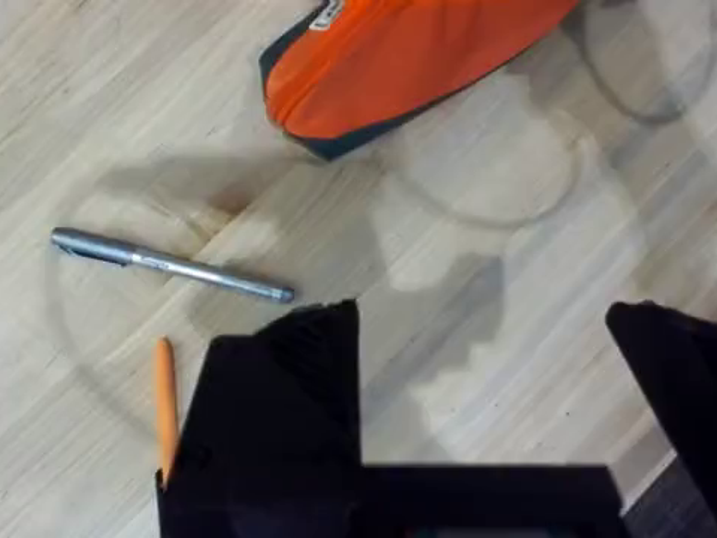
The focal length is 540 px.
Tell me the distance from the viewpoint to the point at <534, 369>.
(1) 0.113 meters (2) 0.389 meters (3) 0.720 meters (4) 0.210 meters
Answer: (2) 0.389 meters
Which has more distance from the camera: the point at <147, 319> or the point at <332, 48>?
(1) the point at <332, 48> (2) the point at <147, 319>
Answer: (2) the point at <147, 319>
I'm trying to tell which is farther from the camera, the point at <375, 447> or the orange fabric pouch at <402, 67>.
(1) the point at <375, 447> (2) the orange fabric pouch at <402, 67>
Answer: (1) the point at <375, 447>
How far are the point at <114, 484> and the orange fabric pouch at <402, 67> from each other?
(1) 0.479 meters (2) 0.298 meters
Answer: (2) 0.298 meters
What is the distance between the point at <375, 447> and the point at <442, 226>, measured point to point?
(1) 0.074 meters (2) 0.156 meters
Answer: (2) 0.156 meters
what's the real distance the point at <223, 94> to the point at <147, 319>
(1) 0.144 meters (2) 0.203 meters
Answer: (1) 0.144 meters
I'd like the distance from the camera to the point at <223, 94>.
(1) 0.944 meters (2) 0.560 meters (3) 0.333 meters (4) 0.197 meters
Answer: (3) 0.333 meters
